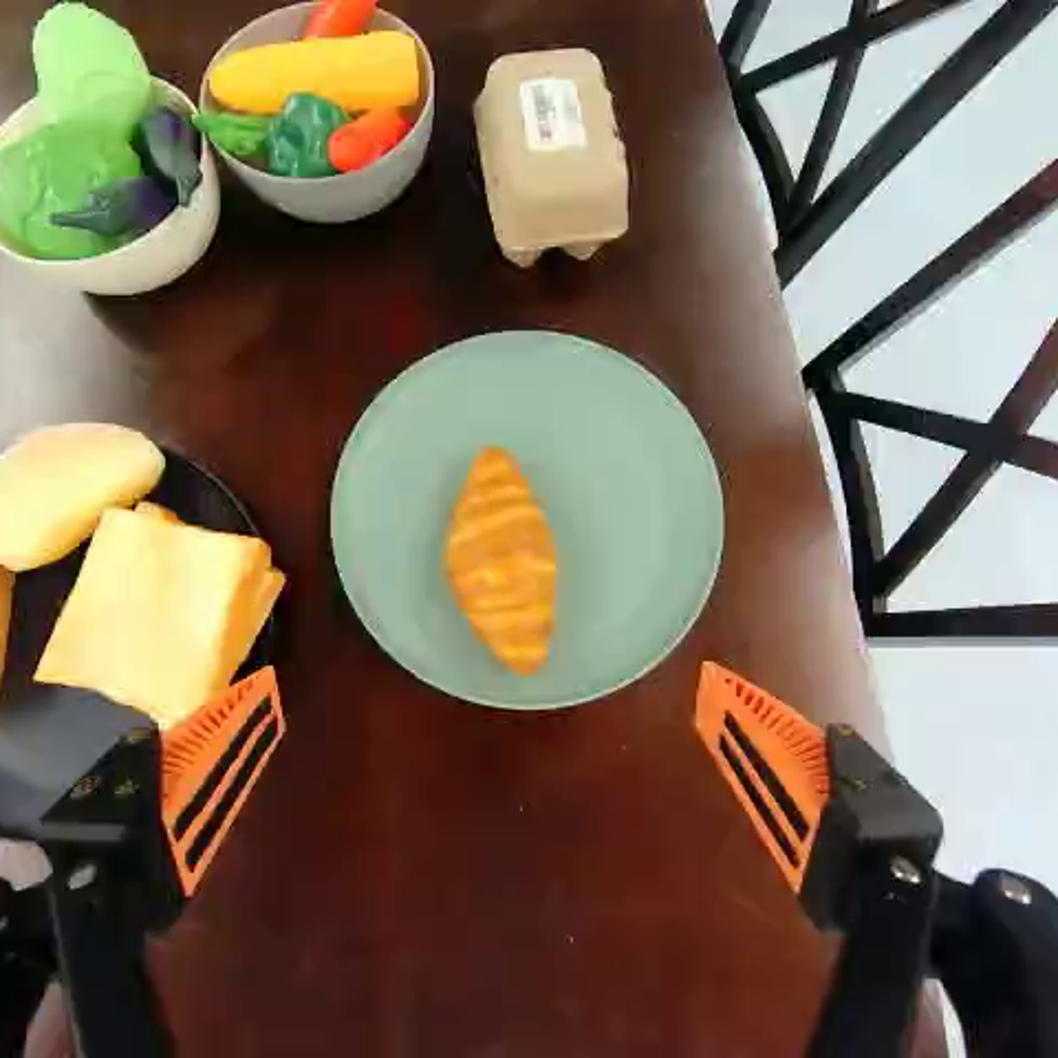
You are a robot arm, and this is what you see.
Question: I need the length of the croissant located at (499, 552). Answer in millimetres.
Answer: About 139 mm, I think.

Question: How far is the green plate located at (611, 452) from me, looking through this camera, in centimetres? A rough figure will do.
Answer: Depth: 36 cm.

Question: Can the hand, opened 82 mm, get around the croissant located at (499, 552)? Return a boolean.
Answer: True

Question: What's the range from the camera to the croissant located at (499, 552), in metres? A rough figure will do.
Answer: Close to 0.31 m.

